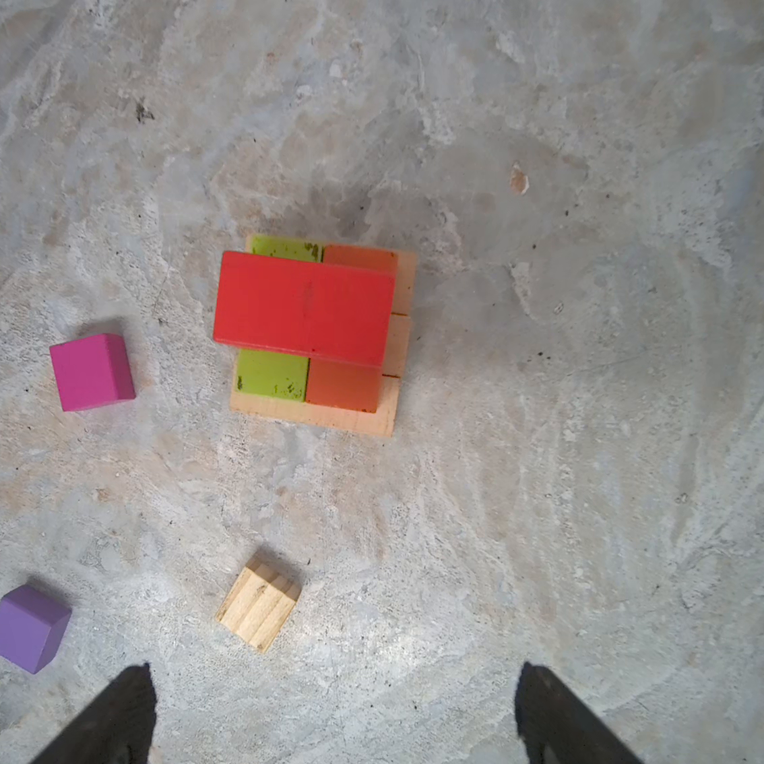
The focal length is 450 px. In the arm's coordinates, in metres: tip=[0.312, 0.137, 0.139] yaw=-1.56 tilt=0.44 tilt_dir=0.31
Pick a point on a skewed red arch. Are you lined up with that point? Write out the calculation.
Skewed red arch: pixel (304, 307)
Where the gripper would land: (364, 532)
Gap right in the image ≈ -0.016 m
Gap up in the image ≈ 0.086 m
Image right, in the arm's axes = (cos(yaw), sin(yaw)) = (cos(-1.56), sin(-1.56)) = (0.011, -1.000)
Image up, in the arm's axes = (-sin(yaw), cos(yaw)) = (1.000, 0.011)
Move = gap right × image right + gap up × image up = -0.016 × (0.011, -1.000) + 0.086 × (1.000, 0.011) = (0.086, 0.017) m
Goal = tip + move = (0.312, 0.137) + (0.086, 0.017) = (0.398, 0.154) m
Length of the move = √(0.086² + 0.017²) = 0.088 m
Lined up (within 0.02 m)? 0.088 ≥ 0.02, so no
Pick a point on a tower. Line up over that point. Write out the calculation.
Tower: pixel (310, 414)
Where the gripper would land: (364, 532)
Gap right in the image ≈ -0.022 m
Gap up in the image ≈ 0.053 m
Image right, in the arm's axes = (cos(yaw), sin(yaw)) = (cos(-1.56), sin(-1.56)) = (0.011, -1.000)
Image up, in the arm's axes = (-sin(yaw), cos(yaw)) = (1.000, 0.011)
Move = gap right × image right + gap up × image up = -0.022 × (0.011, -1.000) + 0.053 × (1.000, 0.011) = (0.053, 0.023) m
Goal = tip + move = (0.312, 0.137) + (0.053, 0.023) = (0.365, 0.160) m
Length of the move = √(0.053² + 0.023²) = 0.058 m
Lined up before moving (within 0.02 m)? 0.058 ≥ 0.02, so no
